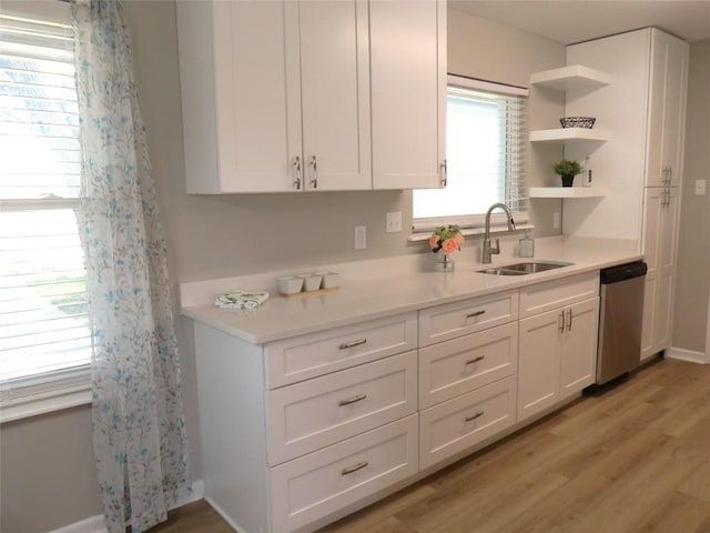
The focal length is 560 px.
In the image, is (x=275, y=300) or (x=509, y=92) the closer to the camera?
(x=275, y=300)

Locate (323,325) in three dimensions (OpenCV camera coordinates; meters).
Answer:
(-0.11, 0.21, 2.00)

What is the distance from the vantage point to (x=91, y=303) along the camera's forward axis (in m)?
2.01

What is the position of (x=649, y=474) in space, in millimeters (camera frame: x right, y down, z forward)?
(1377, 973, 2609)

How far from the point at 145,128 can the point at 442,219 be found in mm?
1783

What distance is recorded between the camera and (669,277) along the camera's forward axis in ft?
13.6

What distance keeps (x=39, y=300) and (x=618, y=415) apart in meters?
3.06

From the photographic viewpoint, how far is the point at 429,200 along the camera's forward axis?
10.8ft

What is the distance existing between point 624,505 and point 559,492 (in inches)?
10.1

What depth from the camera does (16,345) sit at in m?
1.95

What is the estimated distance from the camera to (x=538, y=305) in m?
2.96

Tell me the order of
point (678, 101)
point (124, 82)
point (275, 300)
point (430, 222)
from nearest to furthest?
1. point (124, 82)
2. point (275, 300)
3. point (430, 222)
4. point (678, 101)

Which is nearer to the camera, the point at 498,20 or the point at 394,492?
the point at 394,492

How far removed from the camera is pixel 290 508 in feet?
6.63

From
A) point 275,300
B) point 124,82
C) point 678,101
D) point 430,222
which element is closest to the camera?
point 124,82

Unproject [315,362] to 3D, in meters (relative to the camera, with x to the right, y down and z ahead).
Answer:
(-0.14, 0.35, 2.02)

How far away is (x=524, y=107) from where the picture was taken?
378 cm

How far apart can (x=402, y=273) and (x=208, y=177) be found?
1.31 metres

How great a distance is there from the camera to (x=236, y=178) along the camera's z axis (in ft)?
6.77

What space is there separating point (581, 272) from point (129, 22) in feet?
8.57

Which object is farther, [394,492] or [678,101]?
[678,101]

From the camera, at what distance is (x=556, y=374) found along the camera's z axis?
3.15 metres

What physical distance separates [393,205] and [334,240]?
440 millimetres
